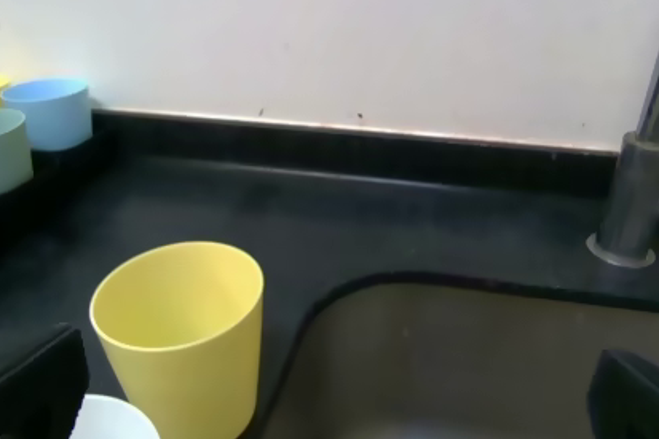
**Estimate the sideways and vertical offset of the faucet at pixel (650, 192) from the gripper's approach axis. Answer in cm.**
To center the faucet at pixel (650, 192) on the tool axis, the gripper moves 21.3 cm right and 10.1 cm down.

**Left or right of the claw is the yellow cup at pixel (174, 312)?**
To center on the yellow cup at pixel (174, 312), the arm must translate left.

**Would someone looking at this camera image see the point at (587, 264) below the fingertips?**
No.

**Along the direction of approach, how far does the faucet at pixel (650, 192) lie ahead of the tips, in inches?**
To be level with the faucet at pixel (650, 192), the gripper must still advance 9.9 in.

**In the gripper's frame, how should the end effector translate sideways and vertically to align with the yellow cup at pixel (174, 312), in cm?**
The alignment correction needed for the yellow cup at pixel (174, 312) in the gripper's own frame is 8.9 cm left and 11.4 cm down.

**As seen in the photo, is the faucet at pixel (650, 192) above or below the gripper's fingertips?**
The faucet at pixel (650, 192) appears above the gripper's fingertips in the photo.

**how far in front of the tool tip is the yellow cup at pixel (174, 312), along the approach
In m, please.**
Along the tool axis, the yellow cup at pixel (174, 312) sits beyond the tool tip by 0.138 m.

